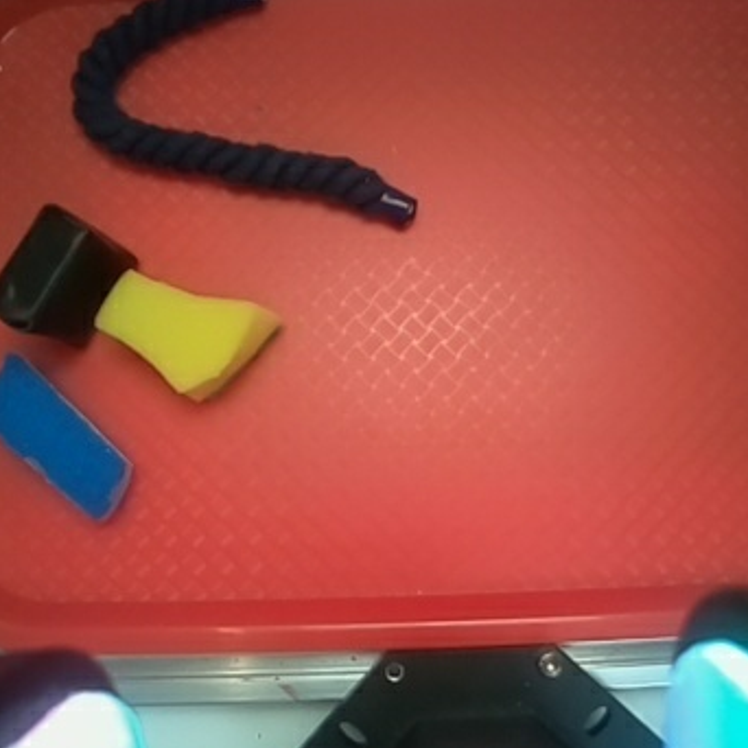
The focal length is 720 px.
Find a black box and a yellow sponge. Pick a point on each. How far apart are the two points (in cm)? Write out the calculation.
Black box: pixel (60, 272), depth ≈ 26.0 cm
Yellow sponge: pixel (189, 331), depth ≈ 27.3 cm
Difference across the image ≈ 4.9 cm
Depth difference = 27.3 - 26.0 = 1.3 cm
Distance = √(difference across the image² + depth difference²) = √(4.9² + 1.3²) = 5.1 cm
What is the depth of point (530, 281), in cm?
30.4
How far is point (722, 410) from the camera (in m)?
0.301
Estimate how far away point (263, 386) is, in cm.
29.9
